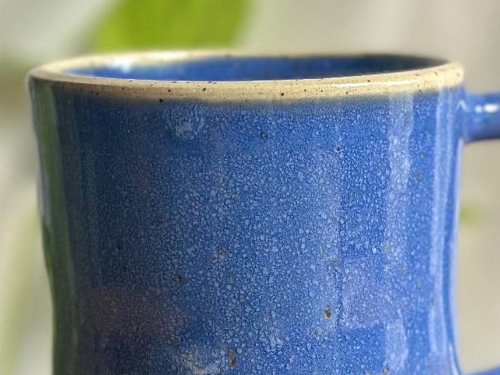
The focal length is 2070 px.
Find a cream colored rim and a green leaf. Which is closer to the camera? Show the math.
Cream colored rim: pixel (246, 87), depth ≈ 39.0 cm
Green leaf: pixel (181, 3), depth ≈ 59.6 cm
Comparison: 39.0 < 59.6
Closer: cream colored rim
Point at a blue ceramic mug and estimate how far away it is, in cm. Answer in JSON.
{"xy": [284, 308], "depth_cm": 39.7}
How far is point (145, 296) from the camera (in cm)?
40.2
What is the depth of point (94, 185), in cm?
40.3
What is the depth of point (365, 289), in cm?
40.2
